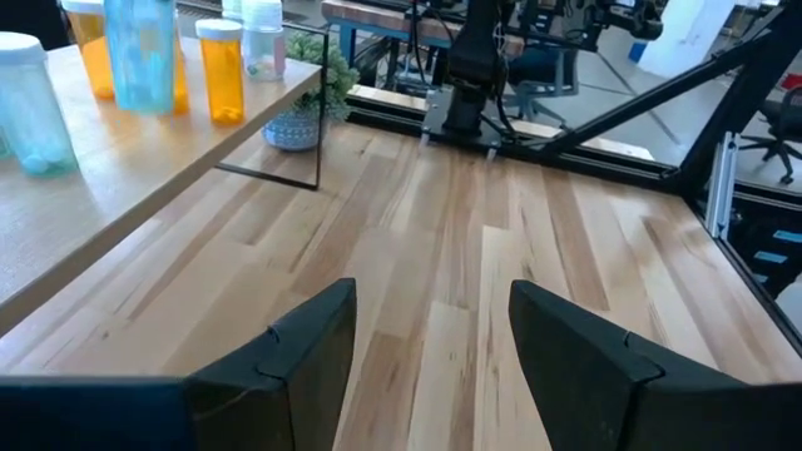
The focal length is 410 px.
- required vertical end effector shift to the light blue bottle at (31, 119), wrist frame: up: 39mm
- depth of the light blue bottle at (31, 119): 191mm
- hand lateral shift for the light blue bottle at (31, 119): left: 187mm
